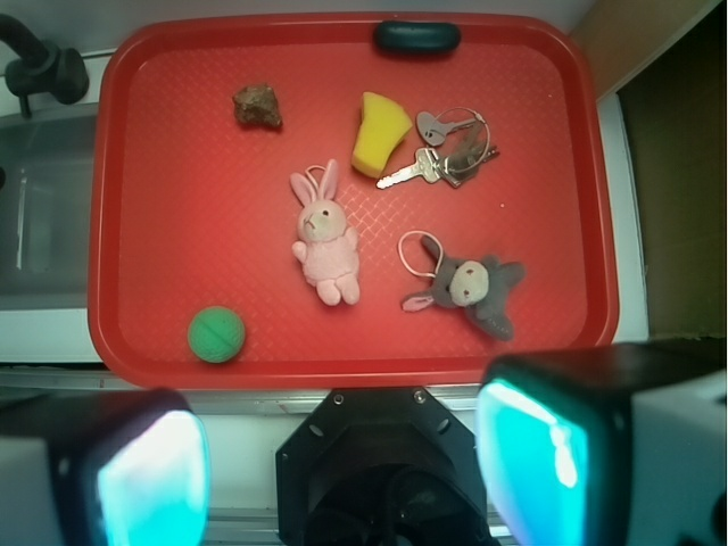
What's the distance to the rock seen at (258,104) from the camera position? In cm, please. A rough figure will do. Tell me briefly.
=> Depth: 28cm.
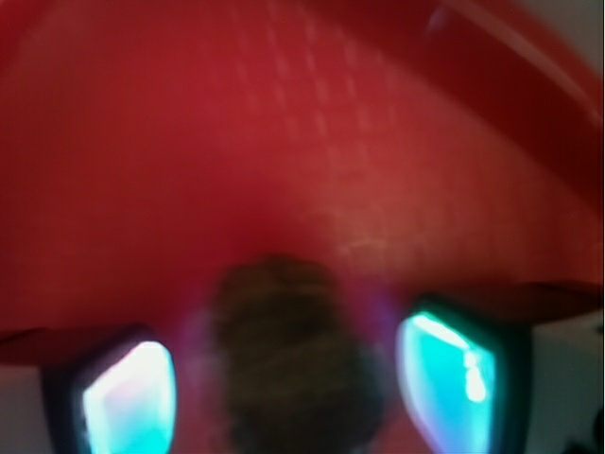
What's the distance to pixel (49,31) from the camera position? In cm, please. A rough figure will do. Tell me briefly.
=> Depth: 8cm.
